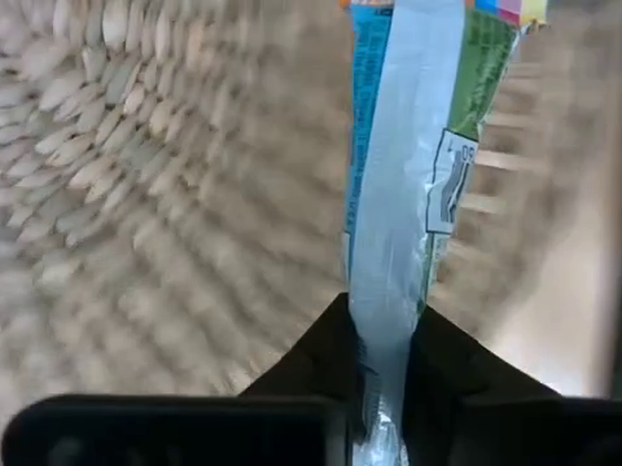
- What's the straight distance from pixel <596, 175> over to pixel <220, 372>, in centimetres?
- 15.4 cm
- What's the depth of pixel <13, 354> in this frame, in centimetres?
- 11.5 cm
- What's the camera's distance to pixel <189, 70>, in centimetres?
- 11.1 cm
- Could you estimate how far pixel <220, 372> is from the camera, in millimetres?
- 130 mm
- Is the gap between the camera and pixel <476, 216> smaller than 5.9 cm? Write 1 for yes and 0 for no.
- 0
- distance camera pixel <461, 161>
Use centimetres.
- 8.2 cm
